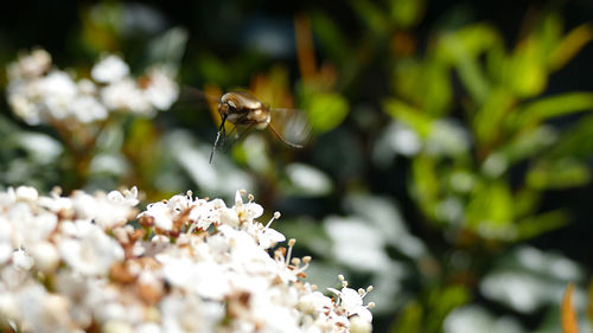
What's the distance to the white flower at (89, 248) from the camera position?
11.3 centimetres.
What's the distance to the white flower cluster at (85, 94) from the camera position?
19.0 centimetres.
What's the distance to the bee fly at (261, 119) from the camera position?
14.5 centimetres.
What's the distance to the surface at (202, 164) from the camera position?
21.0 centimetres.
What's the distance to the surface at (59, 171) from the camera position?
19.6 centimetres.
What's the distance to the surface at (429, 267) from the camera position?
22.5 centimetres.
